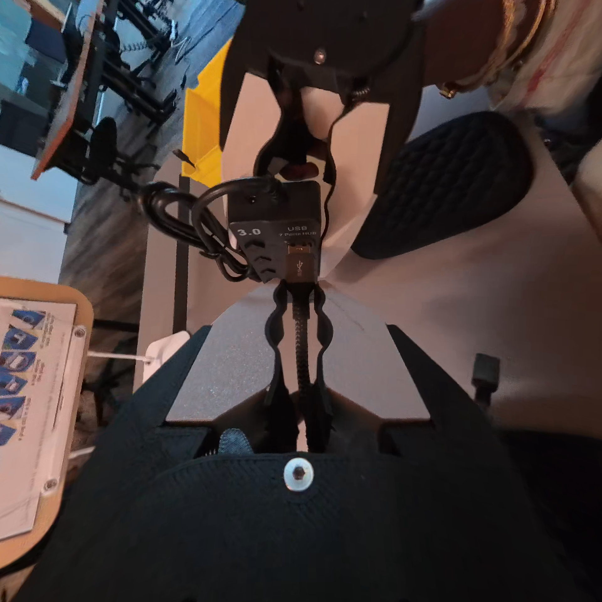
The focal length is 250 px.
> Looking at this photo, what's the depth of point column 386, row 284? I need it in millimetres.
It's roughly 292 mm from the lens.
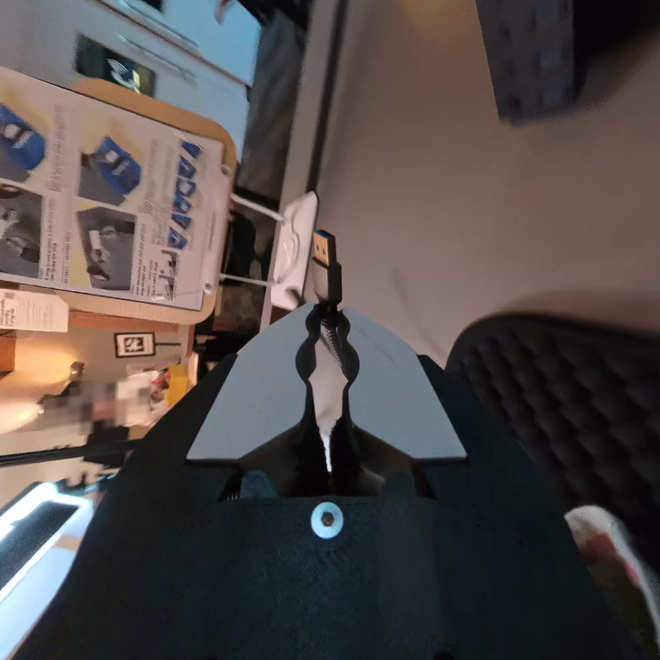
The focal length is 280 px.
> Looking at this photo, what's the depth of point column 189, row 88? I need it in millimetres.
It's roughly 3819 mm from the lens.
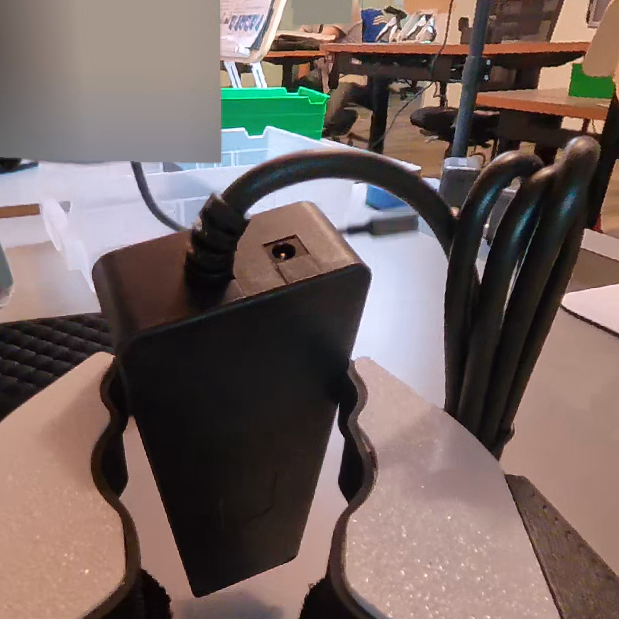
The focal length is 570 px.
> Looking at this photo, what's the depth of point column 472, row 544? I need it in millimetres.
It's roughly 79 mm from the lens.
